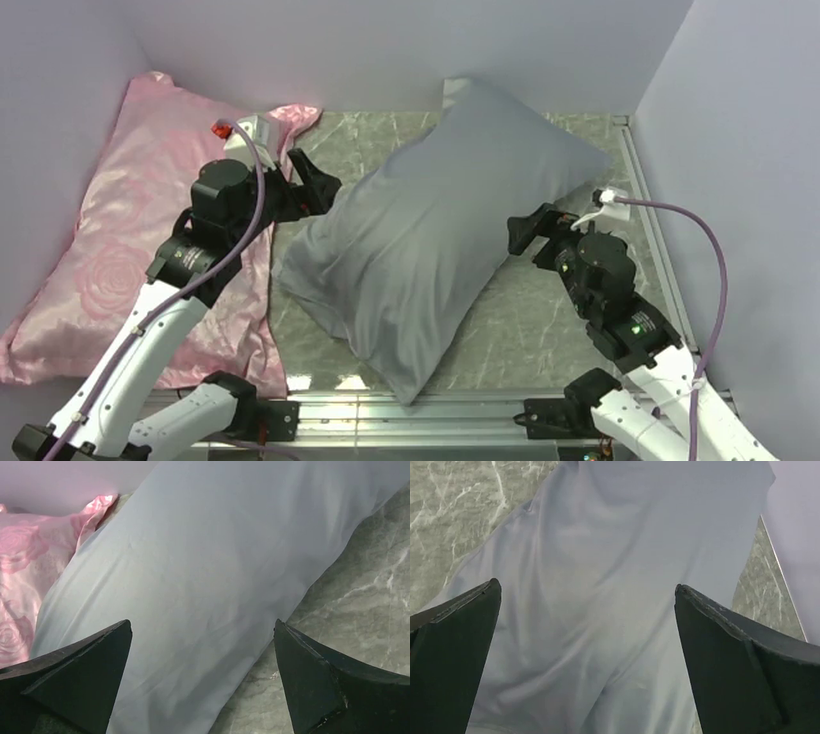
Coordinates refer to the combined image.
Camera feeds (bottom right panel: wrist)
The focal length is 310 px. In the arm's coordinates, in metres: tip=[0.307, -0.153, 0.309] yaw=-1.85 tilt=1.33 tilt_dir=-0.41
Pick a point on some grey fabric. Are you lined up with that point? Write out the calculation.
Grey fabric: at (623, 566)
Where the gripper would land if lowered vertically: (509, 632)
Gap right in the image ≈ 0.092 m
Gap up in the image ≈ 0.066 m
Image right, in the arm's axes = (cos(yaw), sin(yaw)) = (cos(-1.85), sin(-1.85)) = (-0.276, -0.961)
Image up, in the arm's axes = (-sin(yaw), cos(yaw)) = (0.961, -0.276)
Move = gap right × image right + gap up × image up = 0.092 × (-0.276, -0.961) + 0.066 × (0.961, -0.276) = (0.038, -0.107) m
New position = tip + move = (0.307, -0.153) + (0.038, -0.107) = (0.345, -0.260) m
Length of the move = √(0.038² + (-0.107)²) = 0.114 m
Lined up (within 0.02 m)? 0.114 ≥ 0.02, so no
